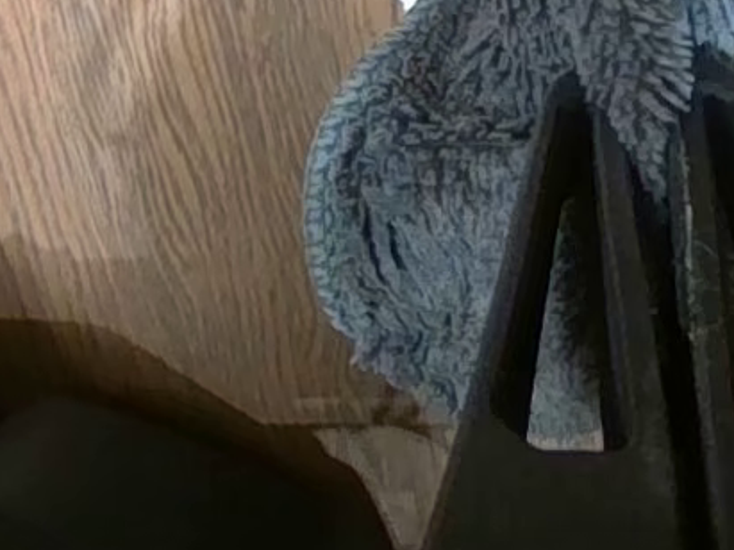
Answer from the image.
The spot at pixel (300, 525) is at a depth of 564 millimeters.
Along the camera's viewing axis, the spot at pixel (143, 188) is 520 millimeters out.
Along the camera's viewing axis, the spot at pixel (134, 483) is 533 millimeters out.
